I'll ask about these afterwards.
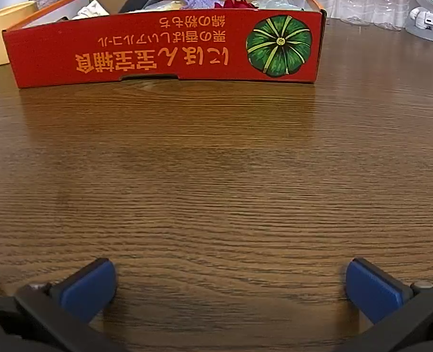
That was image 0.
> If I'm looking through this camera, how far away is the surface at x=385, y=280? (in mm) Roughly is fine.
roughly 100 mm
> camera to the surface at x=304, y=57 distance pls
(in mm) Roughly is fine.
roughly 301 mm
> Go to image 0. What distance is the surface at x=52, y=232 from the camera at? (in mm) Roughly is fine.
roughly 177 mm
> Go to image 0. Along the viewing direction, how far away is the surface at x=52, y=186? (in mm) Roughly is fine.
roughly 208 mm
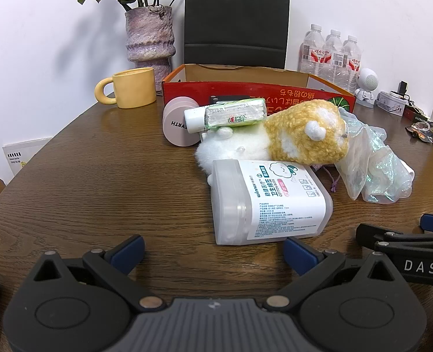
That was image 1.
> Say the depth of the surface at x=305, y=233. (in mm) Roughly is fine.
roughly 142 mm
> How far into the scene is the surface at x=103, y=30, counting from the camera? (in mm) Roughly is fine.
roughly 497 mm
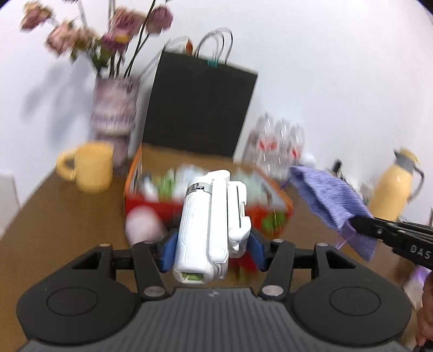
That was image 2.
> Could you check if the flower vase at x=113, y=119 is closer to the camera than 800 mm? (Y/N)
Y
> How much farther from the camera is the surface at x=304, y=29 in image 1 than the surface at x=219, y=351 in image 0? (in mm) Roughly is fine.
382 mm
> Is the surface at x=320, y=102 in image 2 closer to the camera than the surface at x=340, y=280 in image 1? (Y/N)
N
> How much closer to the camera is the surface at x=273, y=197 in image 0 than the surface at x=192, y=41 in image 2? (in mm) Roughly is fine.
279 mm
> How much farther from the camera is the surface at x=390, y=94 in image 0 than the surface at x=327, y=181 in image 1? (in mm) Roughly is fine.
88 mm
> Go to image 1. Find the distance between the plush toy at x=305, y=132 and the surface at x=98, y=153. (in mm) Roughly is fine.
roughly 256 mm
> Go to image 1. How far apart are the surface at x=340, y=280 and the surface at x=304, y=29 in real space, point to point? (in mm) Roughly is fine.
roughly 684 mm
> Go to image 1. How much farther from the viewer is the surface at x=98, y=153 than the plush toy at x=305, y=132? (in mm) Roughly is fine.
roughly 131 mm
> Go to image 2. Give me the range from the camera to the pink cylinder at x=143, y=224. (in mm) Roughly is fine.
roughly 268 mm
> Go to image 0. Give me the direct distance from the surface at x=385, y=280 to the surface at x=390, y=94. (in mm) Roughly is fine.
roughly 262 mm
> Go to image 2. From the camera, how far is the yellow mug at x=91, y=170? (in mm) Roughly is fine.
roughly 362 mm
